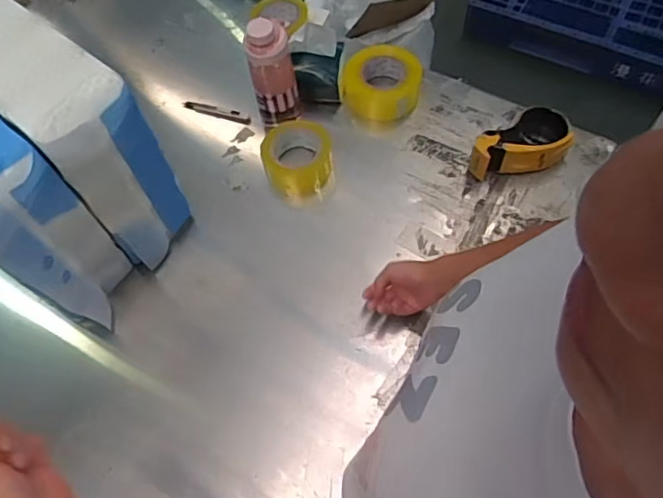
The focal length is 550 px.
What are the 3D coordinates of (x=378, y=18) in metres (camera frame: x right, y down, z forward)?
(0.108, -0.536, 1.287)

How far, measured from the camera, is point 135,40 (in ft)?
3.813

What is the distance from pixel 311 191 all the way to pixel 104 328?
39.3 centimetres

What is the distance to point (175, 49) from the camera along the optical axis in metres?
1.155

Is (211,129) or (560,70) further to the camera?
(560,70)

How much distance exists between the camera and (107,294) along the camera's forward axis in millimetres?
865

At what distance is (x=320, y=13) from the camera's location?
45.36 inches

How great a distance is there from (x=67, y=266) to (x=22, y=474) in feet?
1.202

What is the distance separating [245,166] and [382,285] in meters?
0.350

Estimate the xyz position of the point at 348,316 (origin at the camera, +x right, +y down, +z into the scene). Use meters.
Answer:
(0.025, 0.103, 0.838)

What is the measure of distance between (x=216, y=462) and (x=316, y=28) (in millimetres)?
710

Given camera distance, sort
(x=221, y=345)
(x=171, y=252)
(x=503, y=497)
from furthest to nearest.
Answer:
(x=171, y=252), (x=221, y=345), (x=503, y=497)

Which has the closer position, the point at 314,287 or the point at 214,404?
the point at 214,404

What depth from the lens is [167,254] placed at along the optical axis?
91.4cm

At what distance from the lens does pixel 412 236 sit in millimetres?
896

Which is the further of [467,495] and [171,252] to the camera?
[171,252]

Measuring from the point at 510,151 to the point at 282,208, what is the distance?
0.388 metres

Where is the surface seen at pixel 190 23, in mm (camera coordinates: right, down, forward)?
(-307, -489, 1203)

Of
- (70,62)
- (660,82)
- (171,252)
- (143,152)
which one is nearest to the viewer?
(70,62)

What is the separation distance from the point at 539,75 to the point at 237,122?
1.418m

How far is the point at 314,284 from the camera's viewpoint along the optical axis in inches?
34.48

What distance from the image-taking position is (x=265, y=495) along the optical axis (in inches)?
28.76

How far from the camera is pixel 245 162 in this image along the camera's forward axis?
0.979m
